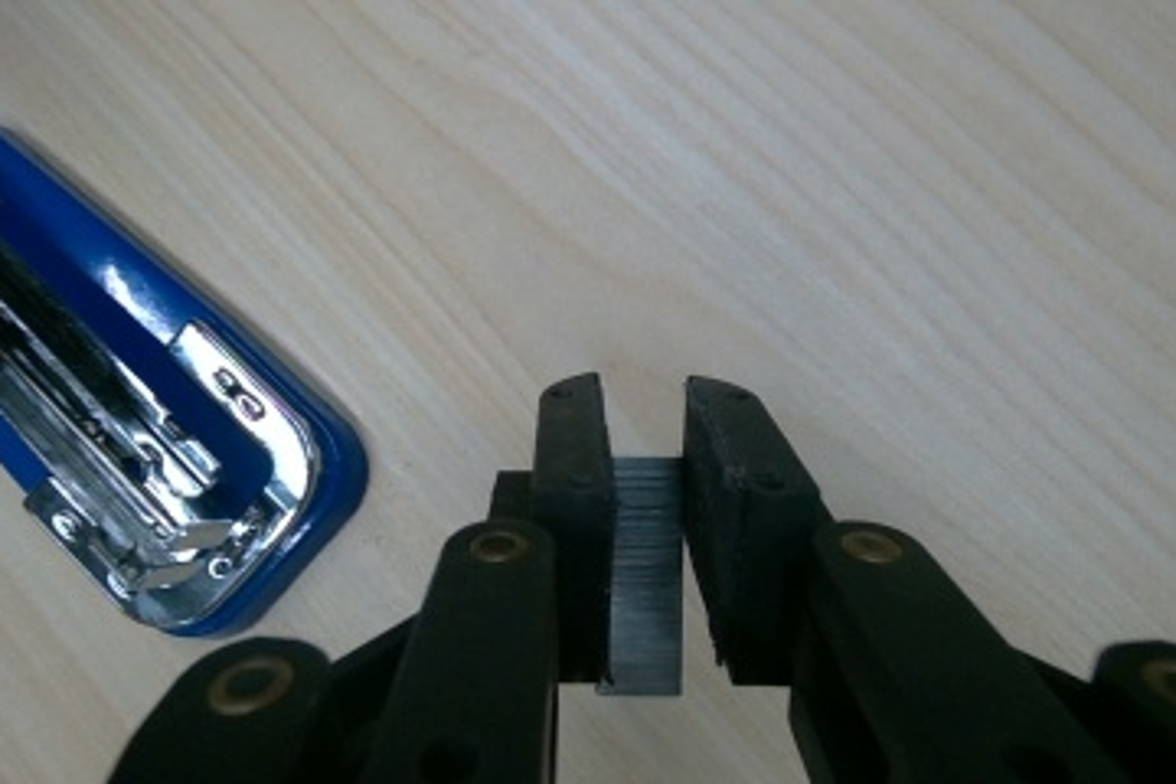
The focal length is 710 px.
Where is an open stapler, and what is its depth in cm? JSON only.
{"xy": [115, 442], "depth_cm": 14.8}
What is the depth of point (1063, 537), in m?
0.148
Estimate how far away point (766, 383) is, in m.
0.156
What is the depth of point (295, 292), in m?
0.165
